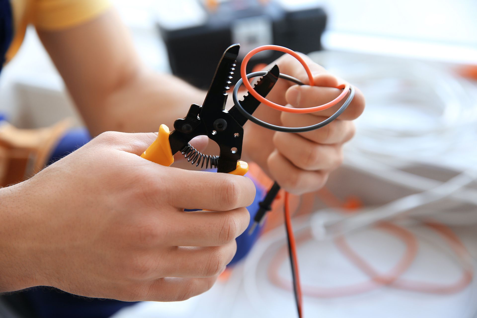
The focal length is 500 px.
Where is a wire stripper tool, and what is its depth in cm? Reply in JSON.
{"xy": [213, 123], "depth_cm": 34.7}
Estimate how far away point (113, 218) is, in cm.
32.7
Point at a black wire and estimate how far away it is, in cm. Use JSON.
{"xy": [281, 127], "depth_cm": 32.7}
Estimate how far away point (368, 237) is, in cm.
64.9
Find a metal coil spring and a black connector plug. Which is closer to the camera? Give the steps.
Metal coil spring: pixel (199, 157), depth ≈ 36.8 cm
Black connector plug: pixel (264, 207), depth ≈ 43.0 cm
Depths: 36.8 < 43.0
Closer: metal coil spring
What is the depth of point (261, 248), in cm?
65.7
